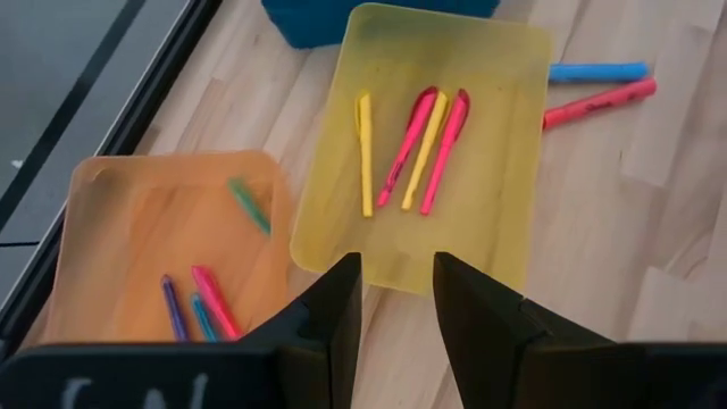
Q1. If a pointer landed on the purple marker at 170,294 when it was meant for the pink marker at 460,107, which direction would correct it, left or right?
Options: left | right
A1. right

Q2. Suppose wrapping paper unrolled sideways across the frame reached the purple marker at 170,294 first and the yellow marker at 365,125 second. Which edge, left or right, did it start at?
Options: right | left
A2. left

